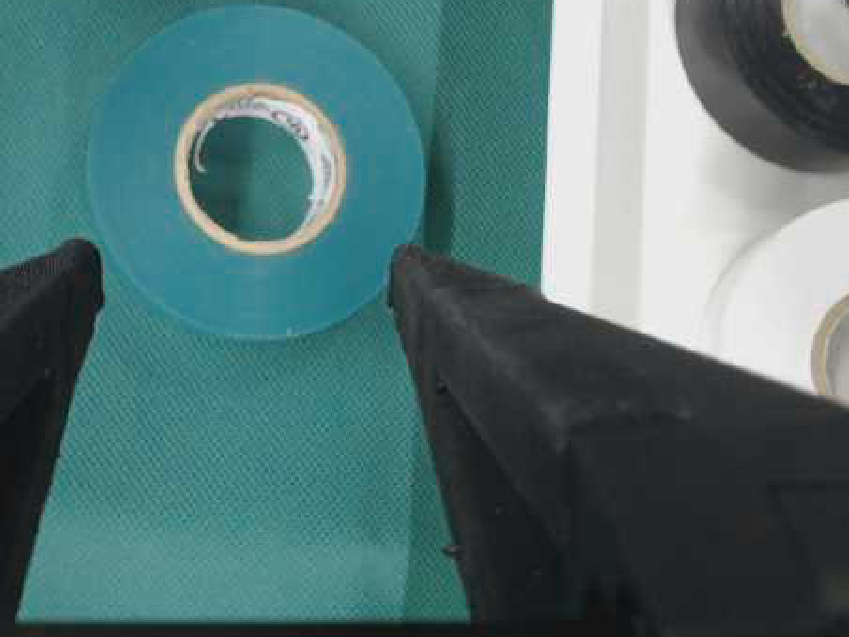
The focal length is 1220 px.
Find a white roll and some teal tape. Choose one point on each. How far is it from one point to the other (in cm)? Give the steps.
White roll: at (797, 312), depth ≈ 26.3 cm
Teal tape: at (241, 294), depth ≈ 25.1 cm
Offset across the image ≈ 12.0 cm
Depth offset = 26.3 - 25.1 = 1.2 cm
Distance = √(offset across the image² + depth offset²) = √(12.0² + 1.2²) = 12.1 cm
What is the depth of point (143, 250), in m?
0.25
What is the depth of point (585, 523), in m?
0.09
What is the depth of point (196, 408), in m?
0.26
